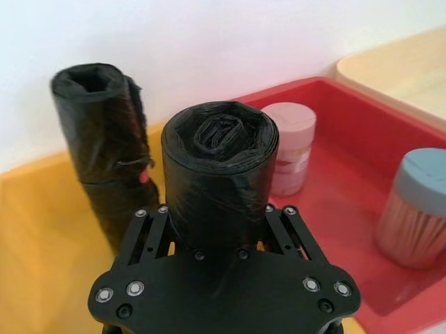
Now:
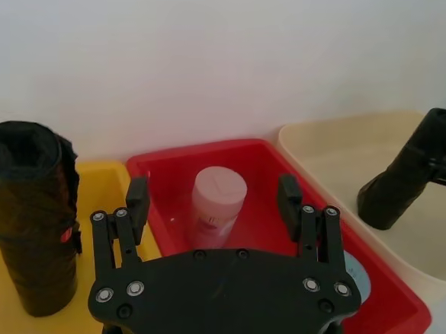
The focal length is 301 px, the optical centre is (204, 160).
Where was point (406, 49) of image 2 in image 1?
out of view
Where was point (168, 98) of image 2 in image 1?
[213, 43]
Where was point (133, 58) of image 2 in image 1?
[172, 4]
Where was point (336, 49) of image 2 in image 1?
out of view
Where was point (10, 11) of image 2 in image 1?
out of view
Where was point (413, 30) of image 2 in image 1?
out of view
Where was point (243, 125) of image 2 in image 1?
[296, 63]
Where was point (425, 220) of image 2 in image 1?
out of view
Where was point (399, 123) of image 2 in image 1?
out of view
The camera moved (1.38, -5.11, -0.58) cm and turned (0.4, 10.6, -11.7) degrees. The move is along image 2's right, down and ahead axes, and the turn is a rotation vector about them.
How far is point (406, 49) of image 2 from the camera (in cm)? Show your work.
Match in image 1: out of view, so can't triangulate
Depth by eye: about 46.4 cm
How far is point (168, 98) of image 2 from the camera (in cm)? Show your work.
Match in image 1: (213, 43)
Lens distortion: small
Without the rotation = (213, 43) rotated by (-0.4, -10.6, 11.7) degrees = (181, 43)
Shift in y = 43 - 98 = -55 px
Pixels from centre = 43 - 160 = -117 px
Depth = (focal length * move down - pixels from centre * move ahead) / shift = (301 * (-5.11) - (-117) * (-0.58)) / (-55) = (-1538.11 - 67.86) / (-55) = -1605.97 / (-55) = 29.2 cm
